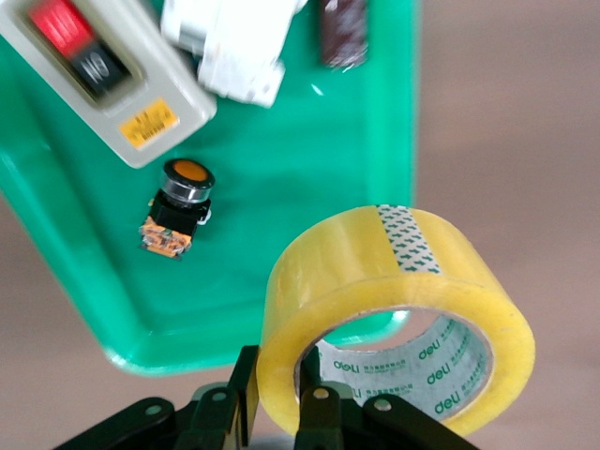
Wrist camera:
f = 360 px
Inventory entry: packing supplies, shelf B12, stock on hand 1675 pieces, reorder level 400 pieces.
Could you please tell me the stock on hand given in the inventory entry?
The stock on hand is 1675 pieces.

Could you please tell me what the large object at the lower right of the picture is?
A roll of clear yellowish tape

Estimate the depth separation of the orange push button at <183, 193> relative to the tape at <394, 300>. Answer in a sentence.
The depth of the orange push button at <183, 193> minus the depth of the tape at <394, 300> comes out to 11.3 centimetres.

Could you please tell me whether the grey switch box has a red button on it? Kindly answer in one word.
Yes

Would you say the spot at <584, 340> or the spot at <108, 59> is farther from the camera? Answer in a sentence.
Depth comparison of the spot at <584, 340> and the spot at <108, 59>: the farther is the spot at <584, 340>.

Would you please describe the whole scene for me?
A green tray sits on a brownish surface, holding a grey switch box with red and black buttons, a push button with an orange top, a white object and a dark brown item that is partly out of view. A large roll of yellowish clear tape is at the lower right, with the black jaws of a gripper at the bottom edge.

